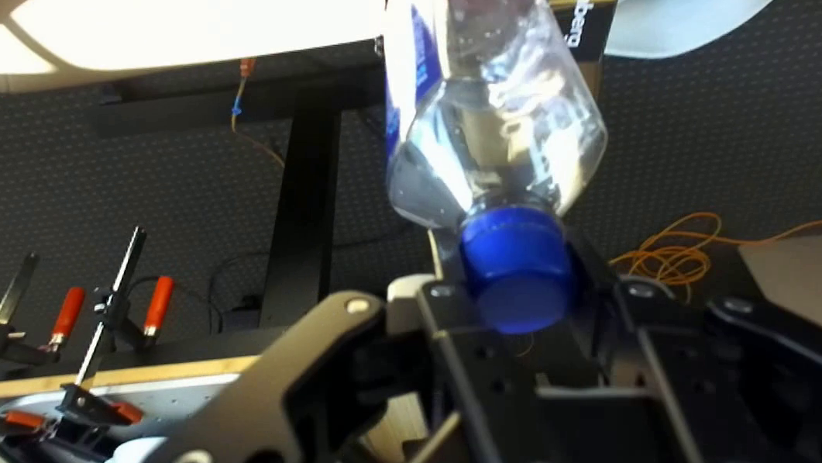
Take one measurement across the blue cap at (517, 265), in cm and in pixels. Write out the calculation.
Physical span ≈ 3.6 cm
Opposite edges: (505, 207), (532, 331)
Span in the image = √((532 - 505)² + (331 - 207)²) = 127 px
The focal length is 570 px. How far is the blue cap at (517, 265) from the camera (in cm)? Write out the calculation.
Depth = focal length · physical span / span in the image = 570 · 3.6 / 127 = 16.2 cm
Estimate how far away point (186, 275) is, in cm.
165.7
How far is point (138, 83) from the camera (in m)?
1.17
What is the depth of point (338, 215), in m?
1.51
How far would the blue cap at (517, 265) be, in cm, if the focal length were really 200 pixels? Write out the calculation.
Depth = focal length · physical span / span in the image = 200 · 3.6 / 127 = 5.7 cm
